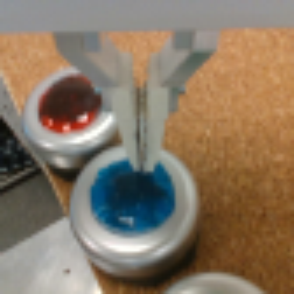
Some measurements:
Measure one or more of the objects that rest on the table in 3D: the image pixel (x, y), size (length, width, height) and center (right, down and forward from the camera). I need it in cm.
1. round silver object: [131, 257], [6.4, 6.1, 4.3], [-0.4, 3.8, 19.8] cm
2. round silver object: [68, 152], [6.3, 5.0, 4.0], [-4.9, -1.0, 23.9] cm

